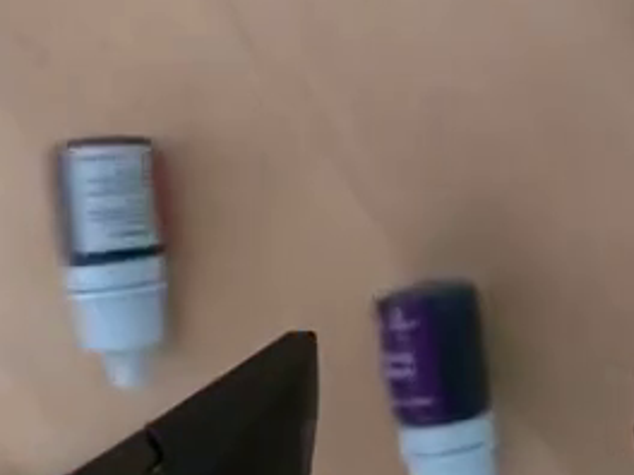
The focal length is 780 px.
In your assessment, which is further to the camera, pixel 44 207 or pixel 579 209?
pixel 44 207

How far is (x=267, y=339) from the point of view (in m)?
0.158

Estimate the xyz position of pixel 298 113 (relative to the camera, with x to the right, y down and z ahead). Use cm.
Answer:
(-0.3, -2.4, 15.5)

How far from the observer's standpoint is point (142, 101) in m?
0.163

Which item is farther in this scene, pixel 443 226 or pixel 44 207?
pixel 44 207

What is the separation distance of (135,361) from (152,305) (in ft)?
0.051

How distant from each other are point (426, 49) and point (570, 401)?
73mm

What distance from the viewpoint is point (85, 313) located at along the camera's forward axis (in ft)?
0.505

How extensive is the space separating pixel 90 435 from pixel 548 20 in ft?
0.409

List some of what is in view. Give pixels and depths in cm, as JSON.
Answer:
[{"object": "small purple-labelled dropper bottle", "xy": [435, 389], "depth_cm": 13.6}]

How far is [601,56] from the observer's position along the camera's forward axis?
140 mm

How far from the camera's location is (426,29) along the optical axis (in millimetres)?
148

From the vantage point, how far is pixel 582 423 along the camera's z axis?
0.144 meters

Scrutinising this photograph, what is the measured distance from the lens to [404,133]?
0.150 meters

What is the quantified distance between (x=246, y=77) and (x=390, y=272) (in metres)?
0.048

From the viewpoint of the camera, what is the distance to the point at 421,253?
150 millimetres

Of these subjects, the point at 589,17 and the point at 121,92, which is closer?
the point at 589,17

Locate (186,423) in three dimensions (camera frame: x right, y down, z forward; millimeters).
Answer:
(-12, 18, 77)
